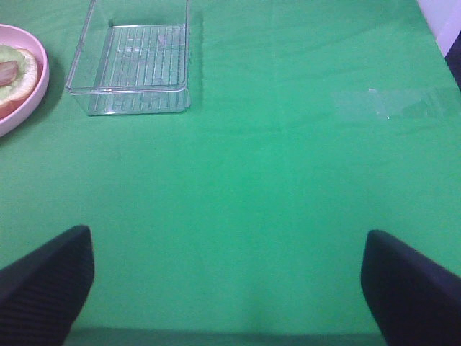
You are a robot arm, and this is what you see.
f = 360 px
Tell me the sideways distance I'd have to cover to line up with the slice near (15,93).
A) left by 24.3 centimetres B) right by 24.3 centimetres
A

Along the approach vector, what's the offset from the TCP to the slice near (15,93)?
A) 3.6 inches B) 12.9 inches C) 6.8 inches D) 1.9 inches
B

